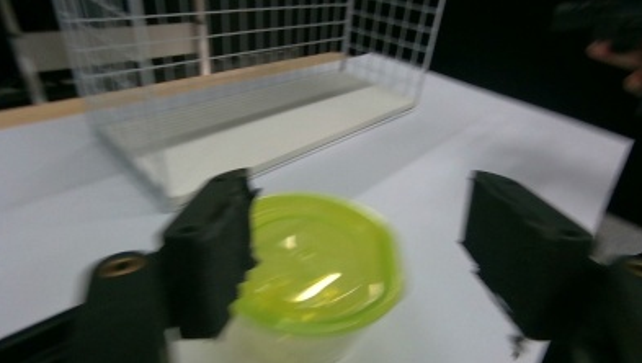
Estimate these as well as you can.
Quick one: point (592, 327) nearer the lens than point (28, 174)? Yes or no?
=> yes
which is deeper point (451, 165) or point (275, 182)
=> Point (451, 165), it's more distant.
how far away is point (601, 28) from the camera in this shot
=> Around 0.288 metres.
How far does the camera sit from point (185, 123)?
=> It's 0.401 metres away.
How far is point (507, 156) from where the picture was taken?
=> Estimated at 0.454 metres.
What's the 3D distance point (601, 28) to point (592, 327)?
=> I get 0.327 metres.
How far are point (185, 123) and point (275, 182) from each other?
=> Straight line: 0.135 metres.
